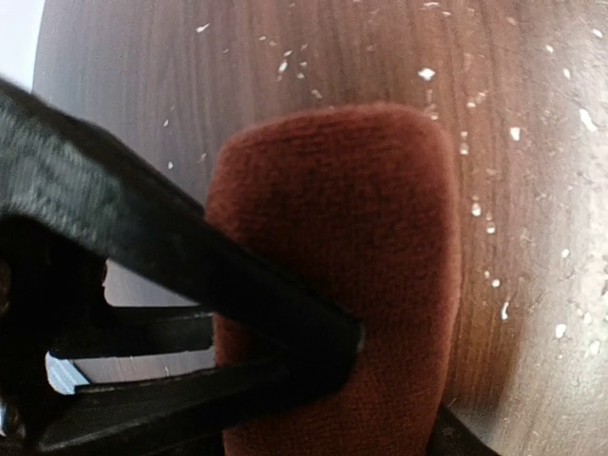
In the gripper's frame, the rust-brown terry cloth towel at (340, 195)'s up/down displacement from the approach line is three inches up.
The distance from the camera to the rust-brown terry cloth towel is two inches.
